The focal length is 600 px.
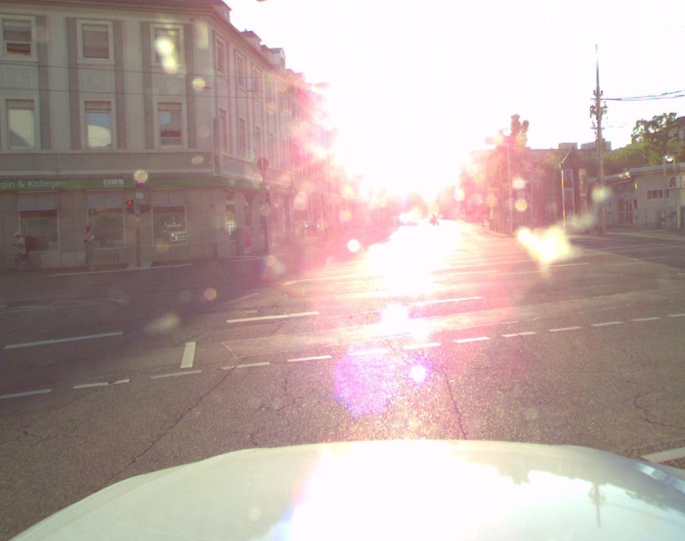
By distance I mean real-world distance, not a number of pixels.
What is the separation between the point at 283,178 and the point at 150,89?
14367 mm

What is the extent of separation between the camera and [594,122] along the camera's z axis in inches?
1289

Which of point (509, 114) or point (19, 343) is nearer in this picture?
point (19, 343)

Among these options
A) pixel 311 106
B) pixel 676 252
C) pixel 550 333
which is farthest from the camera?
pixel 311 106

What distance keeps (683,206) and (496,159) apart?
17018 millimetres

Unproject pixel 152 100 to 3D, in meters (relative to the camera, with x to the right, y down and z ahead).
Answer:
(-8.22, -7.52, 26.81)

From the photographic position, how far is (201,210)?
27669 millimetres

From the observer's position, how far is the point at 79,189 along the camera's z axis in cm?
2631

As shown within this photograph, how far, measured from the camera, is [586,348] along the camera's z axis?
21.8 feet

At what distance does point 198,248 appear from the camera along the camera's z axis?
27738 mm

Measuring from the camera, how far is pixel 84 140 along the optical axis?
1036 inches

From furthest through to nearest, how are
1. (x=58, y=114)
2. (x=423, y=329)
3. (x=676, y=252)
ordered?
(x=58, y=114) > (x=676, y=252) > (x=423, y=329)

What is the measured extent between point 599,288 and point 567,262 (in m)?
5.44

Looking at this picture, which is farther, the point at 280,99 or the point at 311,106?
the point at 311,106

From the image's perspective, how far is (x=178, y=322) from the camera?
9.80 meters

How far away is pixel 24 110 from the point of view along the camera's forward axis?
25804 millimetres

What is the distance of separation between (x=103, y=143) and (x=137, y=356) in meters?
21.8

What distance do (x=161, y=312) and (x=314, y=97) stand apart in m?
47.3

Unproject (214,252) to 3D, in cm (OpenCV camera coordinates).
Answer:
(-564, -89, 2793)

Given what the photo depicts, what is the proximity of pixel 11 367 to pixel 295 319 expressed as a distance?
3.73 m

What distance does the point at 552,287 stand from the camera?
11649 millimetres

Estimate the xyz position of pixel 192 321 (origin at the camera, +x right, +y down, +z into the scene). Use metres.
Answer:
(-2.29, 0.76, 9.79)

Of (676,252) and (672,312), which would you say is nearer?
(672,312)
